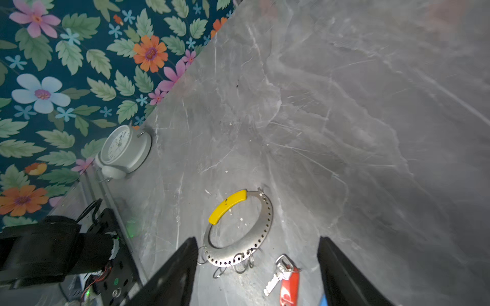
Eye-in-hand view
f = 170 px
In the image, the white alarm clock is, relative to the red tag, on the left.
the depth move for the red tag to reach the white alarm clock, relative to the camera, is farther
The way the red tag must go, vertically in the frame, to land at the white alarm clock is up.
